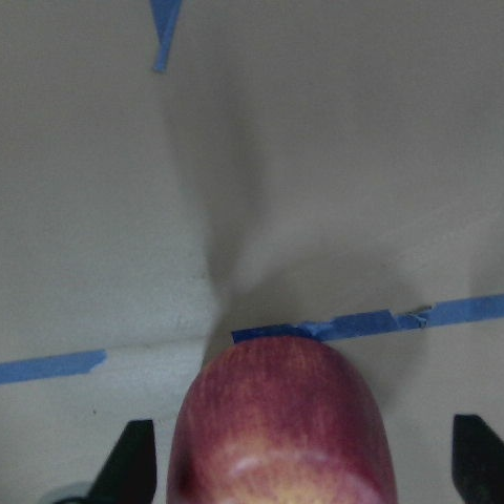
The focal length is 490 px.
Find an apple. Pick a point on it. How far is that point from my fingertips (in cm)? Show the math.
Where the fingertips would meet: at (300, 427), depth ≈ 16.0 cm
Apple: at (279, 424), depth ≈ 13.9 cm
Forward = object depth − fingertip depth = 13.9 − 16.0 = -2.1 cm
Right of the fingertips ≈ -0.7 cm
Down from the fingertips ≈ -0.8 cm
Total distance = √(forward² + right² + down²) = √((-2.1)² + (-0.7)² + (-0.8)²) = 2.4 cm
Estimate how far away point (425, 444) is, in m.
0.199
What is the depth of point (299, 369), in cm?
15.6
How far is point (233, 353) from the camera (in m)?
0.168
